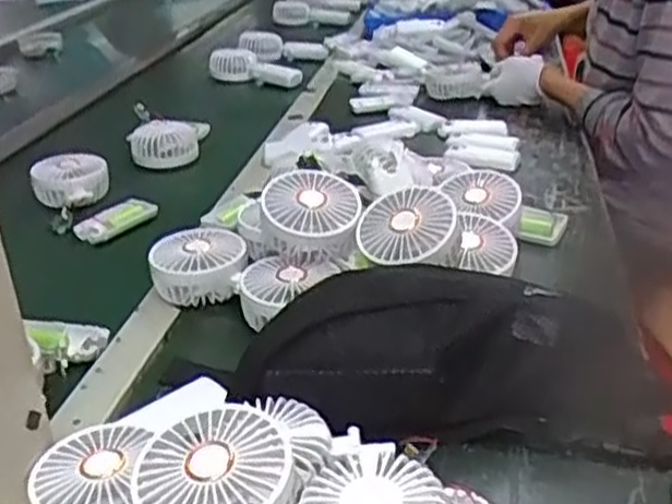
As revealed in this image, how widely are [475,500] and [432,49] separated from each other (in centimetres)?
109.1

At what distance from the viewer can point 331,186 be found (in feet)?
2.381

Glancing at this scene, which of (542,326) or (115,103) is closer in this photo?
(542,326)

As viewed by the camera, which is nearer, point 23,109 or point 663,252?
point 663,252

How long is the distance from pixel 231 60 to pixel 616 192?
0.704m

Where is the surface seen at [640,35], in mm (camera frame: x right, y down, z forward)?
(387, -275, 1018)

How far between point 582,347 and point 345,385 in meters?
0.165

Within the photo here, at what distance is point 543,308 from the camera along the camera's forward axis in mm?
555

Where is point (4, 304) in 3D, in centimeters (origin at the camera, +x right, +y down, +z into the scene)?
(-19.1, 3.0, 47.2)

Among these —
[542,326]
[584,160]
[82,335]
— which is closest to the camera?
[542,326]

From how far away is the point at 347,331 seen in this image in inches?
21.80

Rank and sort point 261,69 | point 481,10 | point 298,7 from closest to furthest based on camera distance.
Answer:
point 261,69, point 481,10, point 298,7

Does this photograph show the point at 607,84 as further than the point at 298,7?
No

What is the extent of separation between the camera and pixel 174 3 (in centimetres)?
230.6

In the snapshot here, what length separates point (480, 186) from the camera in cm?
80.1

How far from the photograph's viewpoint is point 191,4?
231.3 centimetres

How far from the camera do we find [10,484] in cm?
50.3

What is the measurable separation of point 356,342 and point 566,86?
0.779 metres

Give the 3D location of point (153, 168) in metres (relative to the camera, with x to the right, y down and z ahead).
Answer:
(-0.241, -0.110, 1.075)

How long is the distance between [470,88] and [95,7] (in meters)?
1.433

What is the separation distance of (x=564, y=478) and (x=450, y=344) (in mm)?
114

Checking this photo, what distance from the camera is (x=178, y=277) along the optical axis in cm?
70.8

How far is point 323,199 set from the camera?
70.1 centimetres
